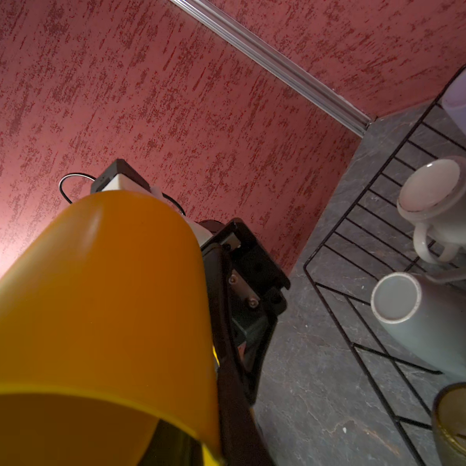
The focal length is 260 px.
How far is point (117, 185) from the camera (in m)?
0.15
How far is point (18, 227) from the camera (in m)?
0.68
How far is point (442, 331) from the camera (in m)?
0.24
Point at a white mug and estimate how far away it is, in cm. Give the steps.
Location: (443, 322)
Edge pixels: (428, 363), (448, 270)
Span in the image = √((448 − 428)² + (363 − 270)²) = 95 px
Physical span ≈ 8.8 cm
Depth = focal length × physical span ÷ span in the image = 260 × 8.8 ÷ 95 = 24.1 cm
